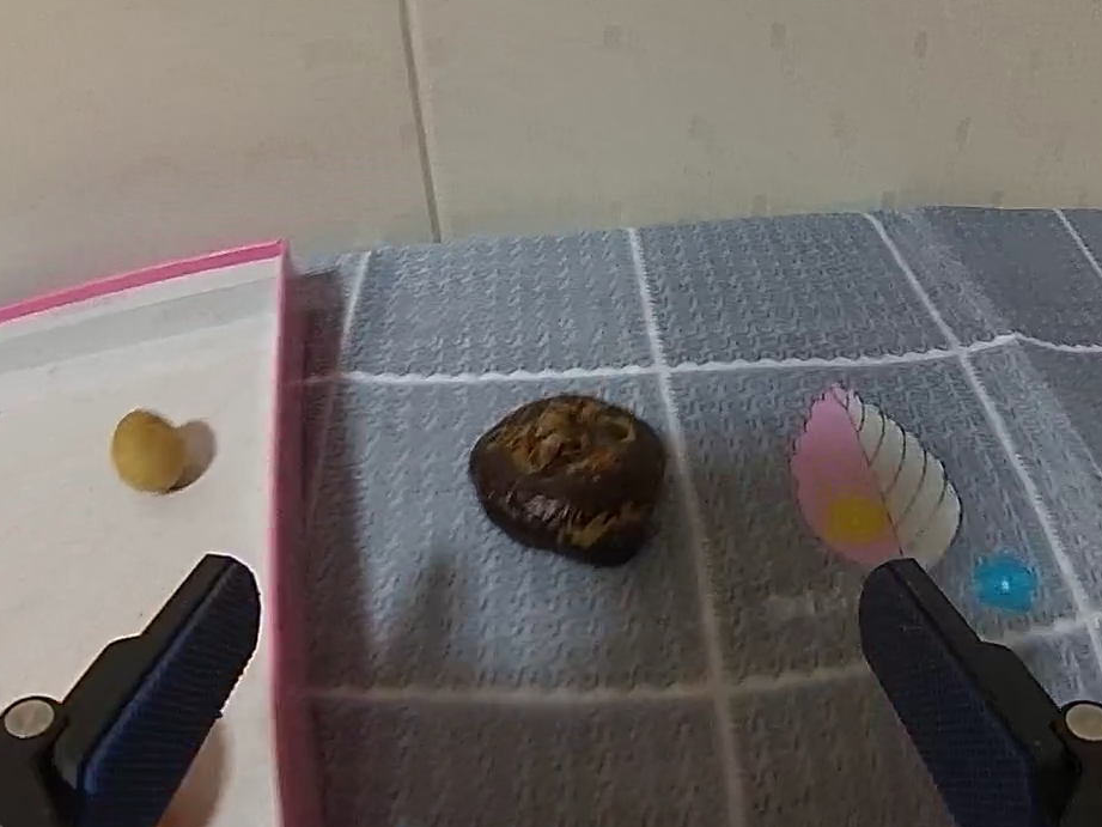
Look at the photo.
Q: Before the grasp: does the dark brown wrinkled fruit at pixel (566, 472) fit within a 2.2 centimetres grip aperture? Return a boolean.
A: false
